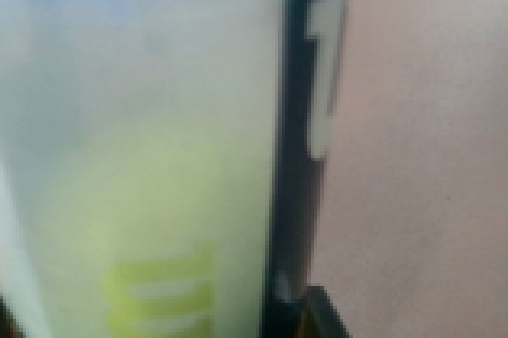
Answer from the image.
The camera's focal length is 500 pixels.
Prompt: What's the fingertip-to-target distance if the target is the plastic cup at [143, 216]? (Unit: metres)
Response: Around 0.091 meters.

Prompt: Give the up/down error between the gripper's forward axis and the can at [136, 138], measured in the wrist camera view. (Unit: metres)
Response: Up 0.068 meters.

